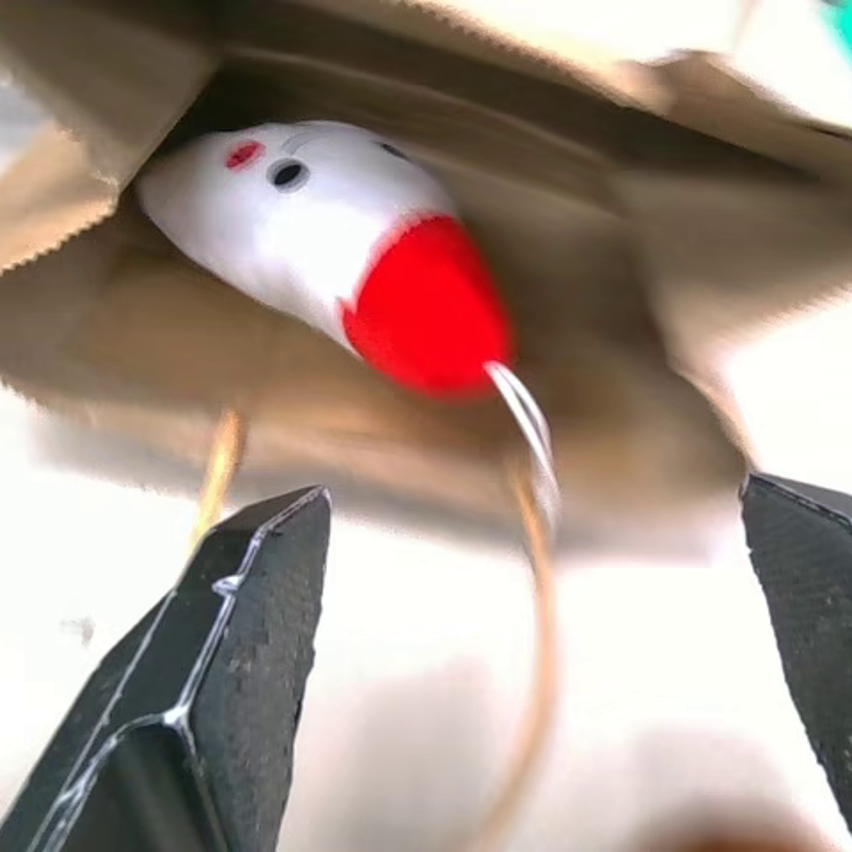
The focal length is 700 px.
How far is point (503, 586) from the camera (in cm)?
16.7
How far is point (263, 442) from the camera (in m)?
0.167
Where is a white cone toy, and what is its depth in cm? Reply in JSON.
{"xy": [329, 242], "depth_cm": 15.0}
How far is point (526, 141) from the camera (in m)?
0.207
